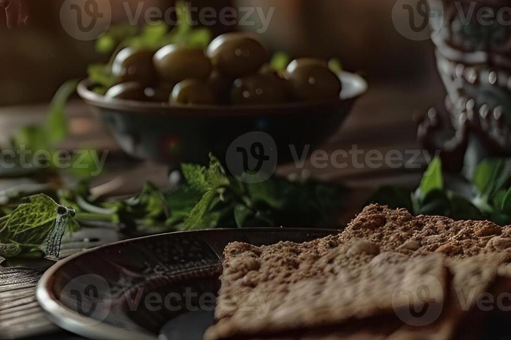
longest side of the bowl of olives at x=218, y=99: 14 centimeters
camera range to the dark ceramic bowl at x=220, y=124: 91 centimeters
